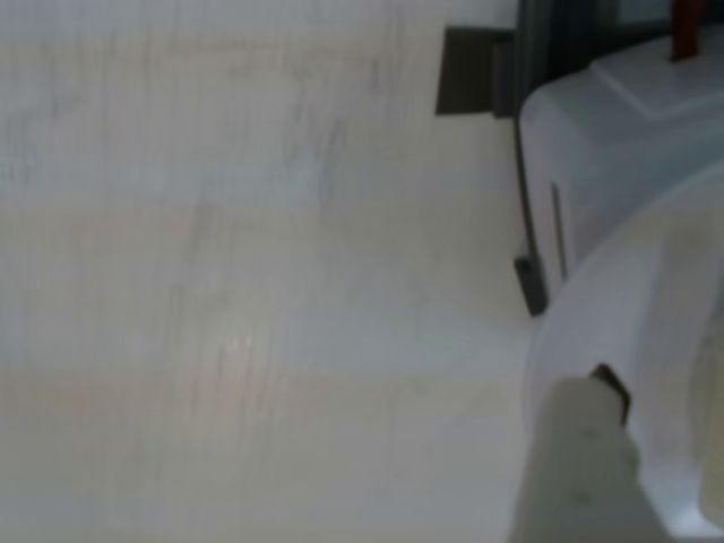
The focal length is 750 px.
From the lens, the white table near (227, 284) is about 19.8 cm away.
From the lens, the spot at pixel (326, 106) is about 17.6 cm away.
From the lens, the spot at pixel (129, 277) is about 19.6 cm away.
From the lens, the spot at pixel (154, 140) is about 17.7 cm away.
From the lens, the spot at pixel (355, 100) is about 17.5 cm away.
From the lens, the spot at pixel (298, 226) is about 19.1 cm away.
